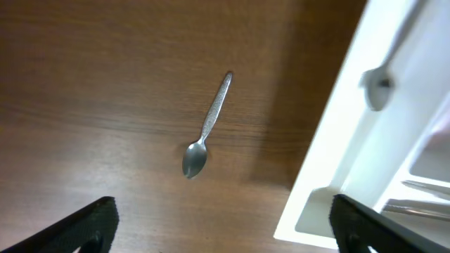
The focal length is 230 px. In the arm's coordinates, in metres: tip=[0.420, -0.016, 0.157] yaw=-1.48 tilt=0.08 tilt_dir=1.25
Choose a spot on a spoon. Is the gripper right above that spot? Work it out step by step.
Spoon: at (195, 154)
Going straight down, the gripper lands at: (237, 95)
Error right in the picture ≈ -0.049 m
Error up in the picture ≈ -0.077 m
Picture right, in the arm's axes = (cos(yaw), sin(yaw)) = (cos(-1.48), sin(-1.48)) = (0.091, -0.996)
Picture up, in the arm's axes = (-sin(yaw), cos(yaw)) = (0.996, 0.091)
Move = error right · picture right + error up · picture up = -0.049 · (0.091, -0.996) + (-0.077) · (0.996, 0.091) = (-0.081, 0.042) m
New position = tip + move = (0.420, -0.016) + (-0.081, 0.042) = (0.339, 0.026) m
Length of the move = √((-0.081)² + 0.042²) = 0.091 m
Lined up (within 0.02 m)? 0.091 ≥ 0.02, so no
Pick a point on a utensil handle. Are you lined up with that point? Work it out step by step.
Utensil handle: at (214, 109)
Going straight down, the gripper lands at: (237, 95)
Error right in the picture ≈ -0.025 m
Error up in the picture ≈ -0.017 m
Picture right, in the arm's axes = (cos(yaw), sin(yaw)) = (cos(-1.48), sin(-1.48)) = (0.091, -0.996)
Picture up, in the arm's axes = (-sin(yaw), cos(yaw)) = (0.996, 0.091)
Move = error right · picture right + error up · picture up = -0.025 · (0.091, -0.996) + (-0.017) · (0.996, 0.091) = (-0.019, 0.023) m
New position = tip + move = (0.420, -0.016) + (-0.019, 0.023) = (0.401, 0.007) m
Length of the move = √((-0.019)² + 0.023²) = 0.030 m
Lined up (within 0.02 m)? 0.030 ≥ 0.02, so no
